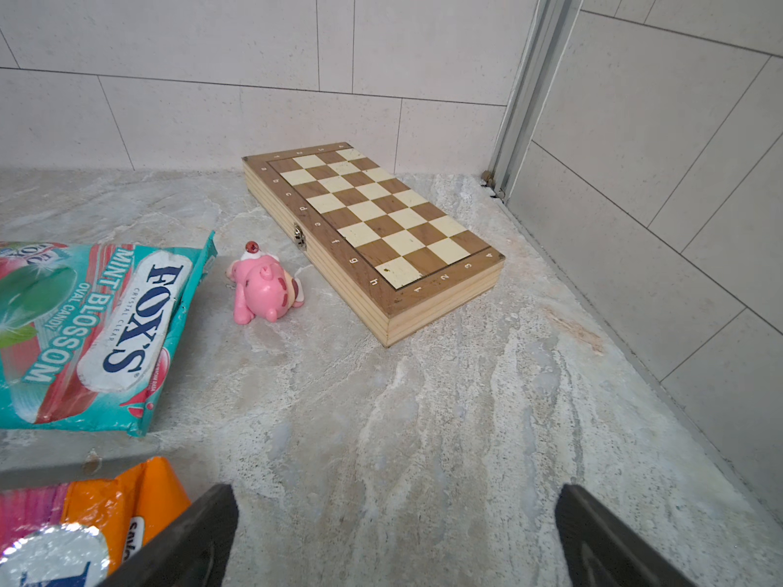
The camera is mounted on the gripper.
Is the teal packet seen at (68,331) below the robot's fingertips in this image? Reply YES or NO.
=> NO
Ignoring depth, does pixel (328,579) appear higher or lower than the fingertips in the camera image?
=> lower
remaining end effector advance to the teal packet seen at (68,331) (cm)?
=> 10.3
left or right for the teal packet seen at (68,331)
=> left
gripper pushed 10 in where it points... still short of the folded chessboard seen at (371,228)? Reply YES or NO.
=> NO
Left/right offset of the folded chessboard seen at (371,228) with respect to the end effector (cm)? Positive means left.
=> 1.5
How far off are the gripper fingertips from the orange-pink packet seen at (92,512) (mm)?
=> 129
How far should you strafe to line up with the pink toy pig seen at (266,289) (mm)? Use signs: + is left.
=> 80
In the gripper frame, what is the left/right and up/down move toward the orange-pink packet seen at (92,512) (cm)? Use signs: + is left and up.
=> (12.1, -3.9)
